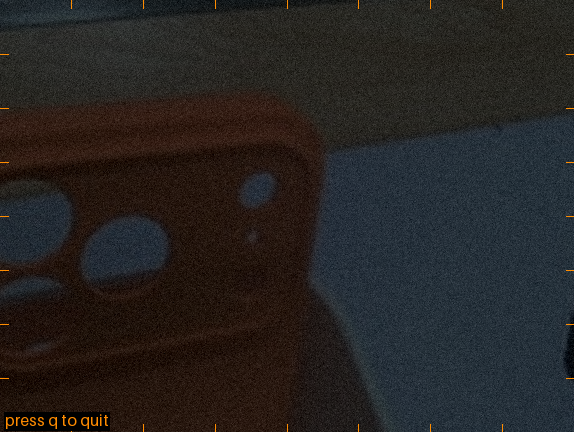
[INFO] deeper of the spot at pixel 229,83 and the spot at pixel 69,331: The spot at pixel 229,83.
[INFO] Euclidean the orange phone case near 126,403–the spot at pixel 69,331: 24 millimeters.
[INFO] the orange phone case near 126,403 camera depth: 150 millimeters.
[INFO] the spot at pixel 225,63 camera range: 354 millimeters.
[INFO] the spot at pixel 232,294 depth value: 148 millimeters.
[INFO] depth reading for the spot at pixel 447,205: 326 millimeters.
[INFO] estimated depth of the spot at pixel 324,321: 168 millimeters.
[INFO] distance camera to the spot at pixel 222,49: 358 millimeters.
